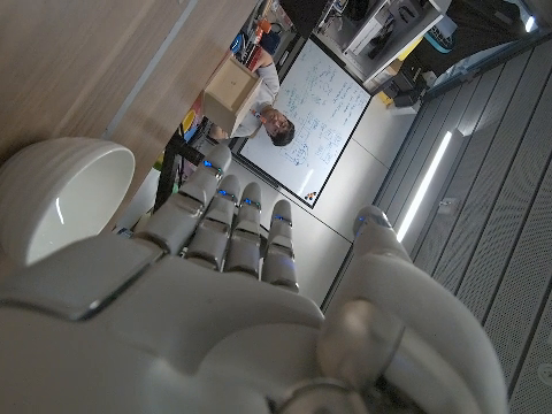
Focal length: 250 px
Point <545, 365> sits 944 millimetres from the camera.
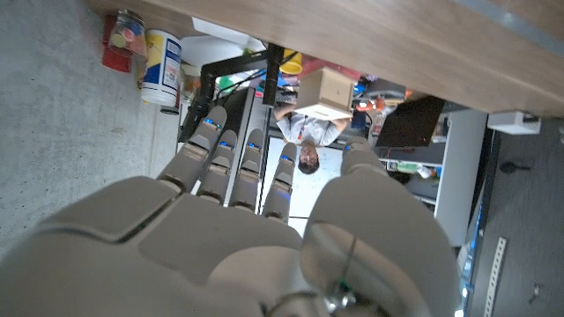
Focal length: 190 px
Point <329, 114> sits 691 millimetres from the camera.
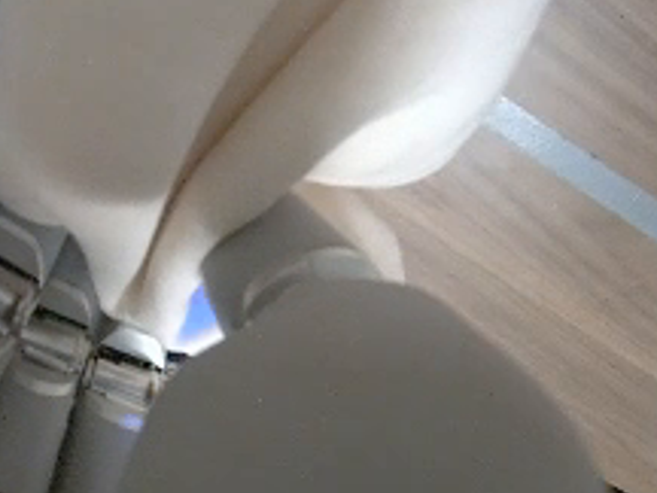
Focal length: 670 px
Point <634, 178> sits 357 millimetres from the camera.
